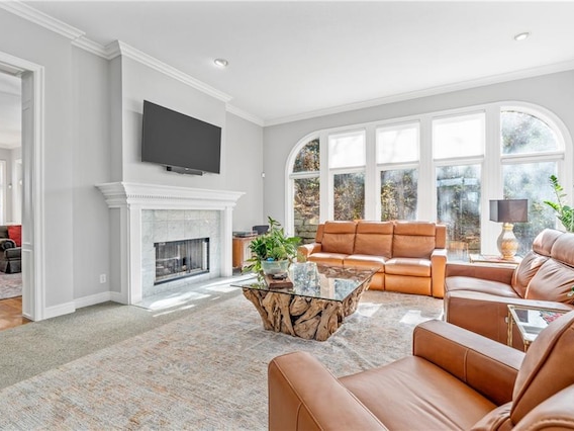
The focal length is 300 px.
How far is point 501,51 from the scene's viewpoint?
11.5 feet

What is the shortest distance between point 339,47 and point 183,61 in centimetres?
200

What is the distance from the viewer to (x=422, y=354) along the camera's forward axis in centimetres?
130

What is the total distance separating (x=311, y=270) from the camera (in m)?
3.19

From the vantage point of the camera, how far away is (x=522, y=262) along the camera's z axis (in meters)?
2.67

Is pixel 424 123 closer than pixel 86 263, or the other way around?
pixel 86 263

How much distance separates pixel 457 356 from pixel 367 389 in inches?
15.5

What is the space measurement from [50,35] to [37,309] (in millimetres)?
2769

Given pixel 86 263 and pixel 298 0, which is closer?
pixel 298 0

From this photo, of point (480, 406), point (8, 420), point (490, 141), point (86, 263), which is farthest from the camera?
point (490, 141)

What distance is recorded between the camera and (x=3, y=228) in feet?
19.6

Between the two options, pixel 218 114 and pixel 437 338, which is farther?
pixel 218 114

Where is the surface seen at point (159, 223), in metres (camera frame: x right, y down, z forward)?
(-1.69, 0.10, 4.00)

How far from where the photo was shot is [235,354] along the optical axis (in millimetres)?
2251

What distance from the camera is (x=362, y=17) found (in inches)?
116

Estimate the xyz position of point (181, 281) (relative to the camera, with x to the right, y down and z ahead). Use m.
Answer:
(-1.51, 0.95, 4.32)

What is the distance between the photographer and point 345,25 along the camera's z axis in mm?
3088

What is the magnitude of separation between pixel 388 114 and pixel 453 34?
6.26 ft

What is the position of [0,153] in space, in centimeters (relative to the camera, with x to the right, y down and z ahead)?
(-736, -160, 788)

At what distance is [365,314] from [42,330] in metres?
3.06

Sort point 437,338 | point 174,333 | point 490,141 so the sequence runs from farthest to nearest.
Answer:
point 490,141 → point 174,333 → point 437,338

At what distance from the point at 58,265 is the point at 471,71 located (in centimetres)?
563

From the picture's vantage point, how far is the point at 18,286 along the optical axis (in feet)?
14.4
